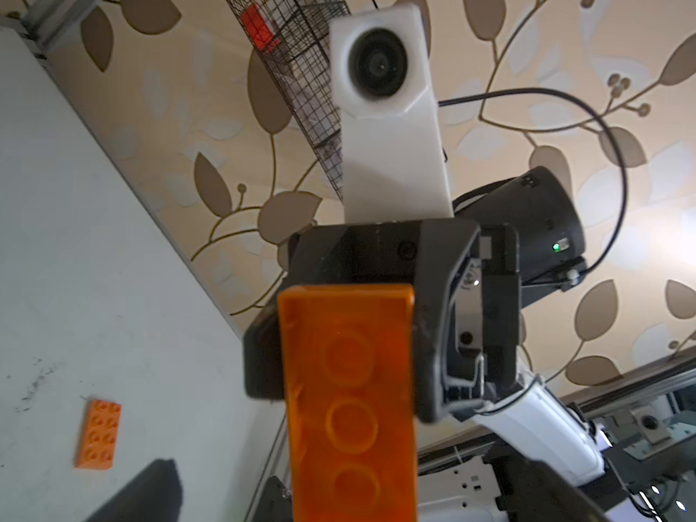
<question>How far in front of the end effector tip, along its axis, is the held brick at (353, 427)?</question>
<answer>About 6 millimetres, forward only.</answer>
